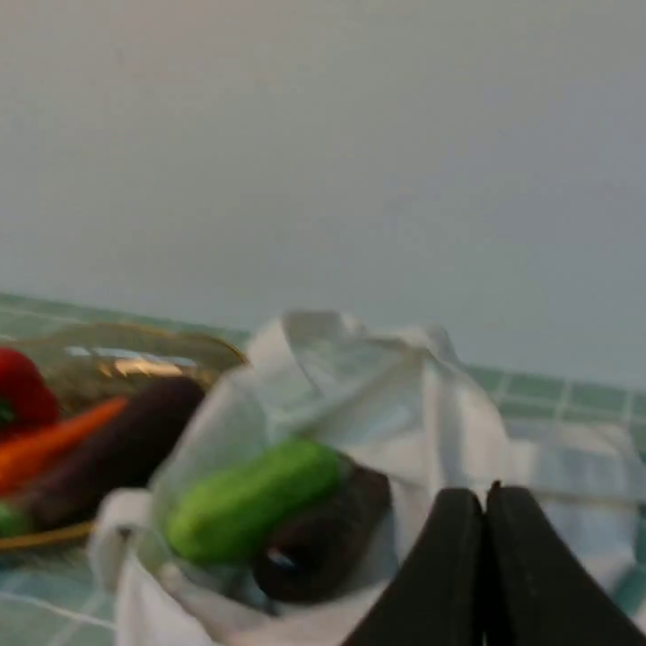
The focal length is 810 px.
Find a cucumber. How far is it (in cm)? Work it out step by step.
Location: (243, 501)
Endpoints: (179, 554), (320, 445)
Span in the image = √((320 - 179)² + (554 - 445)²) = 178 px
Physical span ≈ 8.4 cm
Depth = focal length × physical span / span in the image = 810 × 8.4 / 178 = 38.2 cm
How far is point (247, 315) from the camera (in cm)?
60.9
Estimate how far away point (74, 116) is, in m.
0.561
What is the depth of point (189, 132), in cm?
54.4
